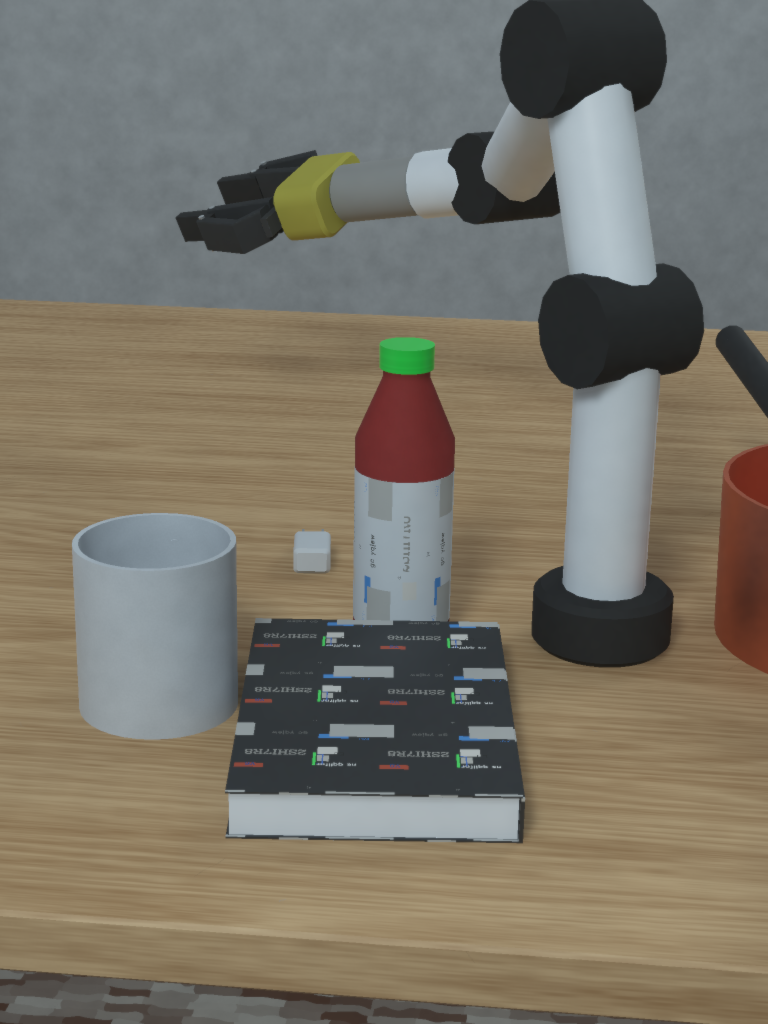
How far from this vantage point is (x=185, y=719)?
0.891 metres

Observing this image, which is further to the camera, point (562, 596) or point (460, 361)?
point (460, 361)

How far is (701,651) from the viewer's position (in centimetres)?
100.4

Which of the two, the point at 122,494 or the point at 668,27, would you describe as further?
the point at 668,27

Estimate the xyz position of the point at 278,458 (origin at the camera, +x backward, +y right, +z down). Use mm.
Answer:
(-1323, -79, -40)

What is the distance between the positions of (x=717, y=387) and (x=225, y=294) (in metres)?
2.762

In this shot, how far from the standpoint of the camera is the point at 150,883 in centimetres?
76.3

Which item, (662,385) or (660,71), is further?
(662,385)

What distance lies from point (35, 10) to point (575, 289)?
10.780ft

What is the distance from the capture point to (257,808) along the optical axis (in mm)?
797

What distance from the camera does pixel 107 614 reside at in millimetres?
872

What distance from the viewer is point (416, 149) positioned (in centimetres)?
409.8

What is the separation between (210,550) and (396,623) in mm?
115

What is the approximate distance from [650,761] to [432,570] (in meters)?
0.171

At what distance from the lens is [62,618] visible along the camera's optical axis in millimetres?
1032

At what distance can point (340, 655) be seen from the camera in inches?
36.71

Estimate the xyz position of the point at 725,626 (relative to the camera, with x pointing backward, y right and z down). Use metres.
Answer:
(-1.007, 0.195, 0.065)
